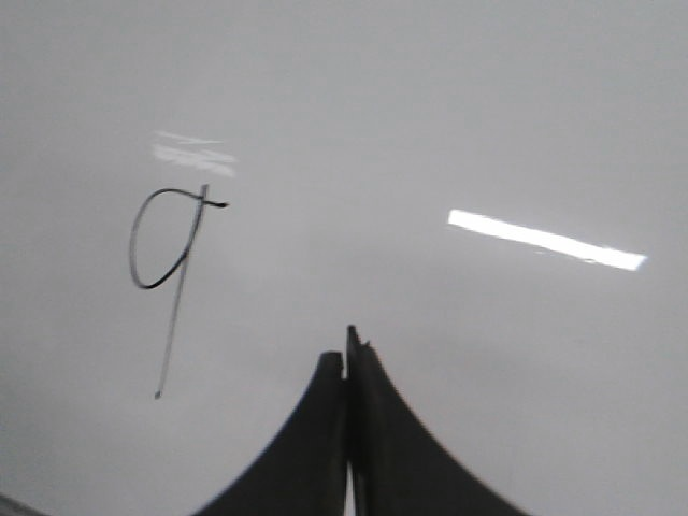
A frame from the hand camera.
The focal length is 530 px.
Which is further into the scene, point [500, 268] or point [138, 82]?
=> point [138, 82]
If I'm looking through this camera, how far away is point [66, 220]?
=> roughly 43.4 cm
How far does point [500, 255] lie from the point of view of this shot?
=> roughly 33.9 cm
How far from the camera would you say point [383, 31] is?
=> roughly 36.3 cm
How far is point [173, 176] from me, looking through this camera?
=> roughly 40.8 cm
Range to point [655, 425]?
=> roughly 31.4 cm
